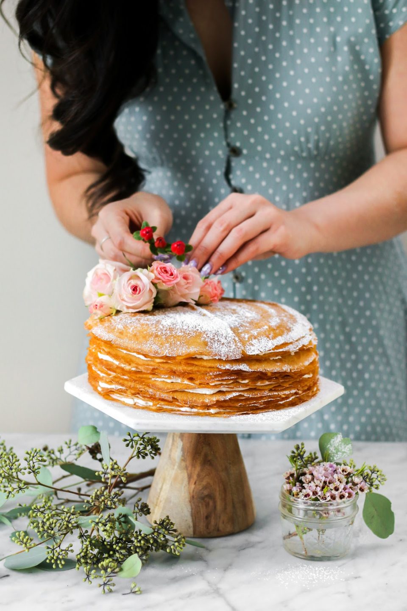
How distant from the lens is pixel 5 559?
713 millimetres

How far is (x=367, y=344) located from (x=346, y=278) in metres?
0.15

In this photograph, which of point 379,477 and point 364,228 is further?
point 364,228

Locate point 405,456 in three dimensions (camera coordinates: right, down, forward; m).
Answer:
(0.34, 0.25, 1.04)

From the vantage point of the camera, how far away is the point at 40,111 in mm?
1606

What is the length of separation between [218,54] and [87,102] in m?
0.33

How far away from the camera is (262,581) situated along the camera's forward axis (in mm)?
684

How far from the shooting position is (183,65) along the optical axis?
49.8 inches

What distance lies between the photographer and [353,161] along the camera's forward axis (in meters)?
1.35

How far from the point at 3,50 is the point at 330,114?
1001 mm

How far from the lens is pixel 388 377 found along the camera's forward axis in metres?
1.36

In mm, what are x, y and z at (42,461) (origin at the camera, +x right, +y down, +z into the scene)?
(-196, 190, 761)

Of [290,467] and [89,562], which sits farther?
[290,467]

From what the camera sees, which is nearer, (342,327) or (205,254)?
(205,254)

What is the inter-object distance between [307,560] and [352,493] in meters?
0.10

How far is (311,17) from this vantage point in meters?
1.23

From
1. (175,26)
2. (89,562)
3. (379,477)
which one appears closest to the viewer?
(89,562)

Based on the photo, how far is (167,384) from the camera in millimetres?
721

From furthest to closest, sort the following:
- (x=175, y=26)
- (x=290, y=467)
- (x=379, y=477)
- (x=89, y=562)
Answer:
1. (x=175, y=26)
2. (x=290, y=467)
3. (x=379, y=477)
4. (x=89, y=562)

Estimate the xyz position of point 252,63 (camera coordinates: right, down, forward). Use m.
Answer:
(0.10, -0.48, 1.24)

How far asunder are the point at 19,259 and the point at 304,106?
0.97 meters

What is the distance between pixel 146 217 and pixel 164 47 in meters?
0.45

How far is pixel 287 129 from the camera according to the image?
1250 millimetres
